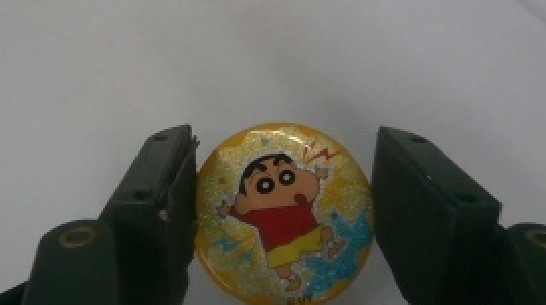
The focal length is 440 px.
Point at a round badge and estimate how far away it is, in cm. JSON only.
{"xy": [284, 192], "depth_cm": 8.7}
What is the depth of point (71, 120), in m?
0.149
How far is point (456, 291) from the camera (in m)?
0.069
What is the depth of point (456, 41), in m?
0.156
